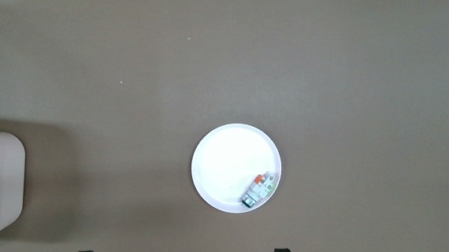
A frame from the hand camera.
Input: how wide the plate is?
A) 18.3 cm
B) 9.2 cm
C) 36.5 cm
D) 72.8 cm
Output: A
